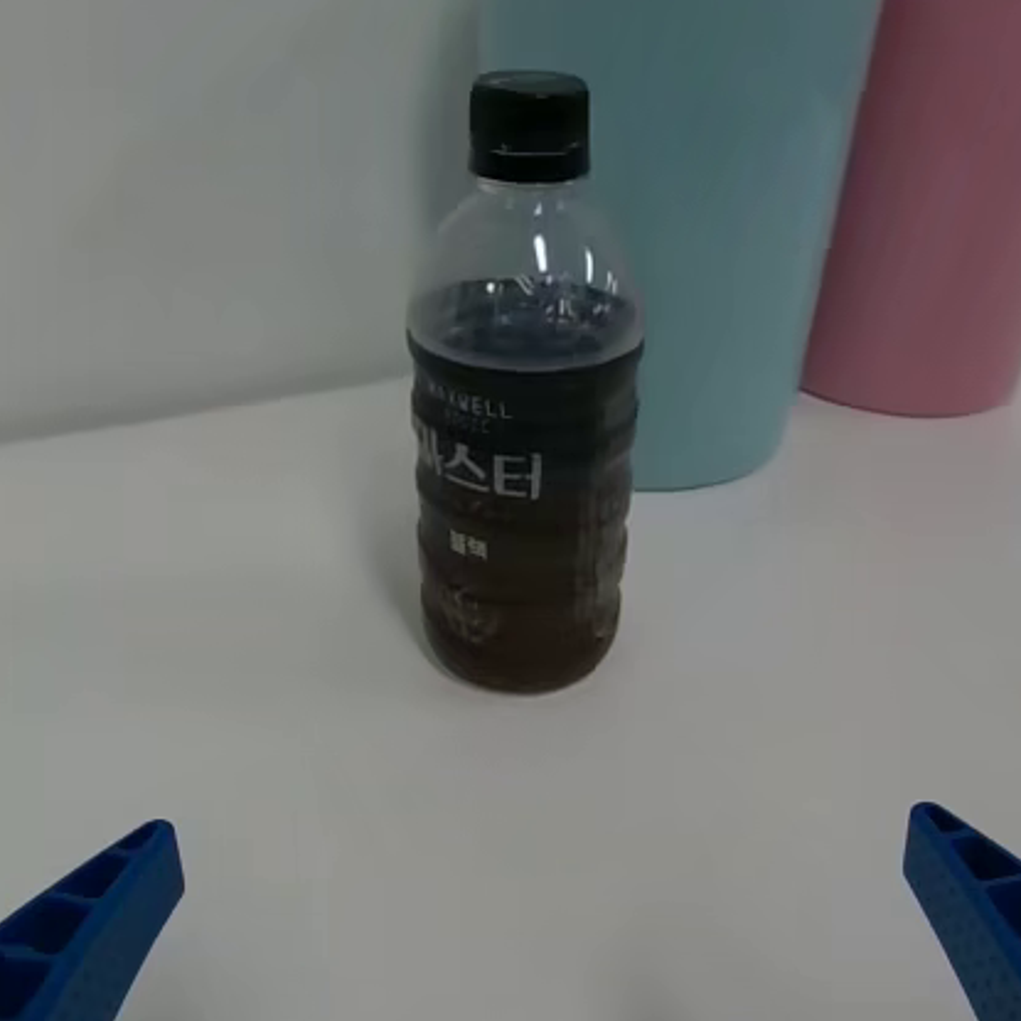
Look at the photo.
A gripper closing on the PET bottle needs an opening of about 6.3 cm.
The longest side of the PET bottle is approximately 18.4 cm.
